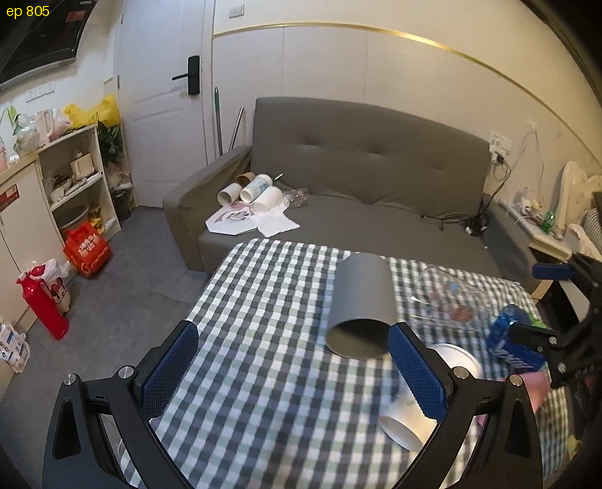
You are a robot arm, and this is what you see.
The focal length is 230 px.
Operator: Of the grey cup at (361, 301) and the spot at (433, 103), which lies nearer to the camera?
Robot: grey cup at (361, 301)
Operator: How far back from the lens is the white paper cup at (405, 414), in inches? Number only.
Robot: 4.9
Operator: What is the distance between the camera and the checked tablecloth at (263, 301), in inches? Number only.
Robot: 10.8
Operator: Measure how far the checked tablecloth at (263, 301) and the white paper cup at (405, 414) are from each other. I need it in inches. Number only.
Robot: 7.9
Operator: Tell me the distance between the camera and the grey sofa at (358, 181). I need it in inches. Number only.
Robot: 37.8
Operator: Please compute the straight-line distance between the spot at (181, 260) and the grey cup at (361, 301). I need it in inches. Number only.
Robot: 43.5
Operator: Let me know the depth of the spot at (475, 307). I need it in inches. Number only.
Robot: 10.3
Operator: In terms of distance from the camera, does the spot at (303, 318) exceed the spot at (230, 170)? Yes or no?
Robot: No
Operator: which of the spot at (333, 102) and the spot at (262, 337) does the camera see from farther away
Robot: spot at (333, 102)
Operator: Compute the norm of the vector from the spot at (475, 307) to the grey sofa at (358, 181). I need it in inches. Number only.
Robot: 32.0
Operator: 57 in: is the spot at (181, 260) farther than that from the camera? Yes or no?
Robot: No
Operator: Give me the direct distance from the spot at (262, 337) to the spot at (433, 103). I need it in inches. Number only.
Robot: 46.2
